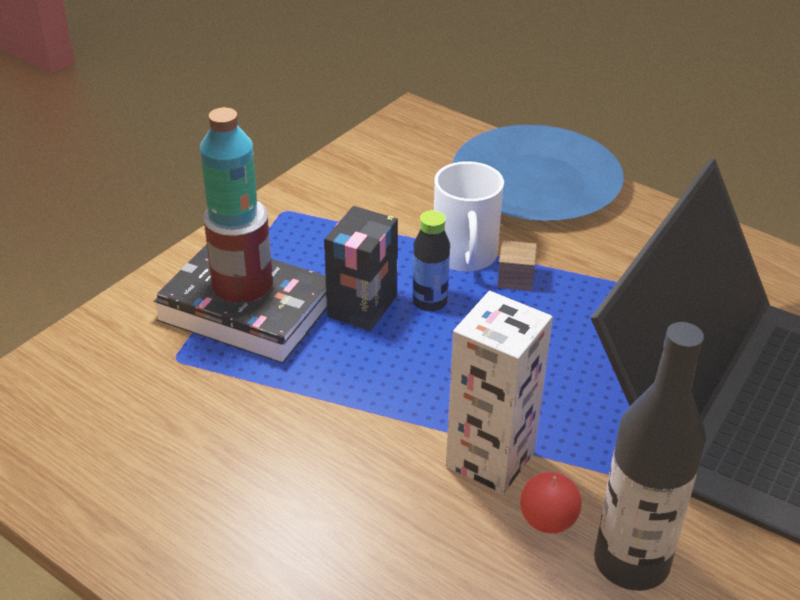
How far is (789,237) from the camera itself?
2.68 m

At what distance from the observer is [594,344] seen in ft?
4.46

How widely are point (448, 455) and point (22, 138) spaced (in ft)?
7.07

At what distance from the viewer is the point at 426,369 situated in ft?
4.34

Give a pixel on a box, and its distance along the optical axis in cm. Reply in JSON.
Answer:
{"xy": [496, 390], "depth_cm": 109.5}

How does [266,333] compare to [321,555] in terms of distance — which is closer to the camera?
[321,555]

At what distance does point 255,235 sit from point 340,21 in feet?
7.77

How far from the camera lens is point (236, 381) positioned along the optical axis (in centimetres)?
130.6

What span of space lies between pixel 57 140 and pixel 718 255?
2.13 m

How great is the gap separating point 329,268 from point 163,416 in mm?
259

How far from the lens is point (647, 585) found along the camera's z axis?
1.09 meters

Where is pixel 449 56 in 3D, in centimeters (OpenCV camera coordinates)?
(14.8, -72.6, 335.0)

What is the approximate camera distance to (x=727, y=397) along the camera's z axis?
4.189 ft

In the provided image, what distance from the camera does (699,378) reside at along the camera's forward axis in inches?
49.22

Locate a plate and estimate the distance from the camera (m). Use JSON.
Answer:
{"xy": [546, 170], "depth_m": 1.642}

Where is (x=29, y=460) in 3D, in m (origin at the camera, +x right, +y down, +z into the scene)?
(-0.399, 0.173, 1.210)

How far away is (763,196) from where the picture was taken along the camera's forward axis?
9.220 ft

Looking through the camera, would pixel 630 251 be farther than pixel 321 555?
Yes

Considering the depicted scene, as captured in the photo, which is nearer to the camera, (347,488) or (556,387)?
(347,488)
